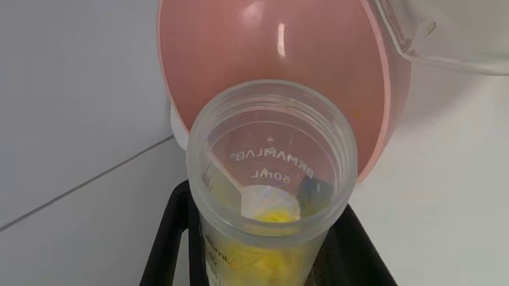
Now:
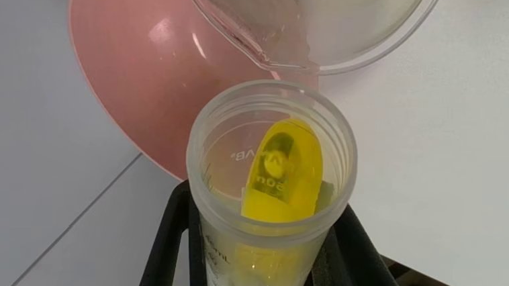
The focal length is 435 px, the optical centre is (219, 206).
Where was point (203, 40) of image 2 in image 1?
[284, 38]
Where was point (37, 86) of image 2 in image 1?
[94, 34]
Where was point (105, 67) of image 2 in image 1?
[179, 32]
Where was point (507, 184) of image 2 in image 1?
out of view
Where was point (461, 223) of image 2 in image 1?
out of view
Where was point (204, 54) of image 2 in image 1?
[279, 53]
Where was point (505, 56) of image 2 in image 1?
out of view
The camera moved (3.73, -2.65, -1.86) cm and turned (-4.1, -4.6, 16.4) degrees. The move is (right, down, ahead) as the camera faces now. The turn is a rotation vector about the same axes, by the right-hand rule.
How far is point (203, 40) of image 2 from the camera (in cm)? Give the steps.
Match in image 1: (284, 38)
Lens distortion: small
Corrected for the turn = (284, 38) rotated by (4.1, 4.6, -16.4) degrees = (265, -18)
Parallax in x = 265 - 203 = 62 px
Pixels from centre = 265 - 219 = 46 px
Depth = (focal length * move right - pixels from centre * move ahead) / parallax = (435 * 3.73 - 46 * (-1.86)) / 62 = (1622.55 - (-85.56)) / 62 = 1708.11 / 62 = 27.6 cm
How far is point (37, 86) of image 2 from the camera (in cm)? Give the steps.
Match in image 1: (94, 34)
Lens distortion: small
Corrected for the turn = (94, 34) rotated by (4.1, 4.6, -16.4) degrees = (80, 40)
Parallax in y = 40 - 86 = -46 px
Pixels from centre = 40 - 206 = -166 px
Depth = (focal length * move down - pixels from centre * move ahead) / parallax = (435 * (-2.65) - (-166) * (-1.86)) / (-46) = (-1152.75 - 308.76) / (-46) = -1461.51 / (-46) = 31.8 cm
